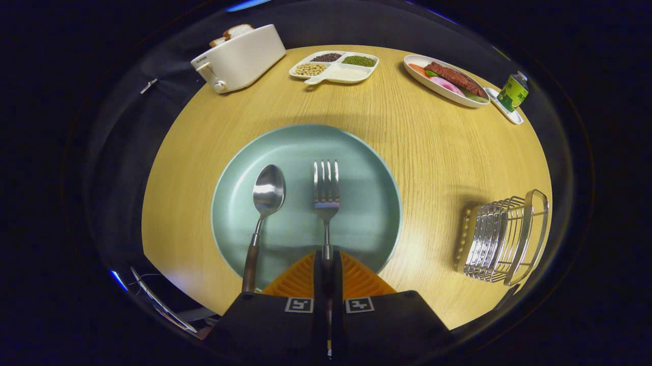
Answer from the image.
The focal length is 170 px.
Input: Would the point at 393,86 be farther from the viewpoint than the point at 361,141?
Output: yes
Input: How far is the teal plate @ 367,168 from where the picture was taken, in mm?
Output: 169 mm
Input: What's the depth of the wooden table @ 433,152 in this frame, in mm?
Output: 178 mm
